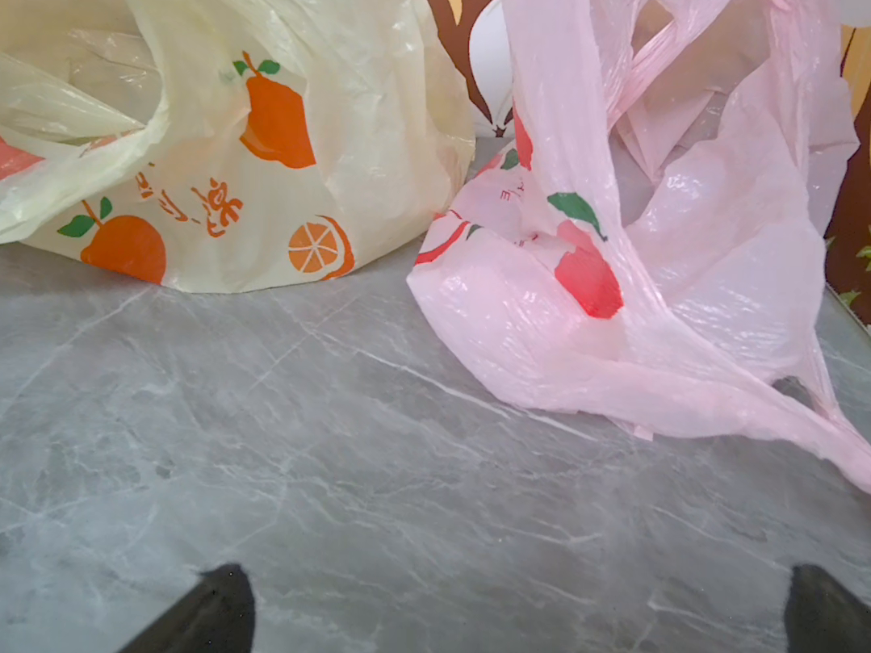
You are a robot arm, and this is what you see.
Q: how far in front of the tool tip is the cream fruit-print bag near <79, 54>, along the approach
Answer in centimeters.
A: 32.9 centimeters
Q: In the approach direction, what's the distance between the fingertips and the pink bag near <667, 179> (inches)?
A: 9.8 inches
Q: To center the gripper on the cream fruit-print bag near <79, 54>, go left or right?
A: Left
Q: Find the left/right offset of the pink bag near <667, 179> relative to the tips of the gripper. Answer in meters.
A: 0.087 meters right
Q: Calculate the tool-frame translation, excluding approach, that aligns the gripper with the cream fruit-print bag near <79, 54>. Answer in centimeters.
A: 29.8 centimeters left and 5.4 centimeters up
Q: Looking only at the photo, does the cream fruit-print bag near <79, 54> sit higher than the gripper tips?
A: Yes
